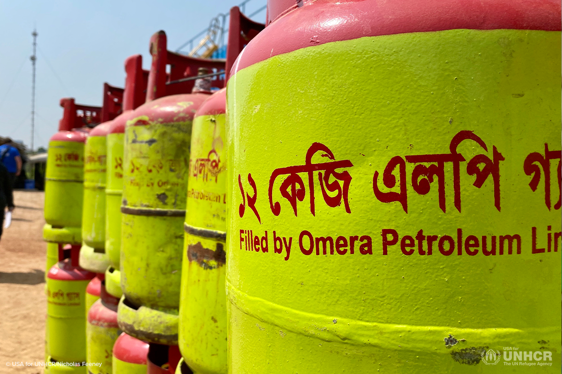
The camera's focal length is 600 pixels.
Q1. Which sits closer to the camera, the gas cylinder @ (158, 195) or pixel (444, 258), in this frame?
A1. Pixel (444, 258).

Q2. Let me know the depth of pixel (388, 83). Answer in centimeters.
A2. 62.9 centimetres.

Q3. what's the real distance pixel (444, 258) to the gas cylinder @ (158, 195)
Answer in centimeters.
A3. 66.5 centimetres.

Q4. Find the distance between pixel (464, 119) and the camera. Answer in centimeters.
A4. 61.5 centimetres.

Q5. How far does pixel (300, 208) lie from the point of view of this shot in centimeters?
A5. 66.2 centimetres.

Q6. Tell me the distance between pixel (300, 208) and pixel (464, 119). Answer in centimeters.
A6. 19.7 centimetres.

